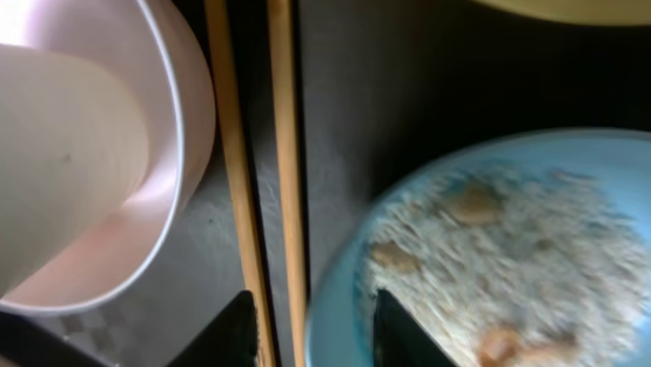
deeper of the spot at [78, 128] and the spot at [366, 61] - the spot at [366, 61]
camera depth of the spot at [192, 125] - 119 millimetres
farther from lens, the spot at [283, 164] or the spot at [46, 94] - the spot at [283, 164]
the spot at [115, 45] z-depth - 134 millimetres
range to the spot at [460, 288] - 141 millimetres
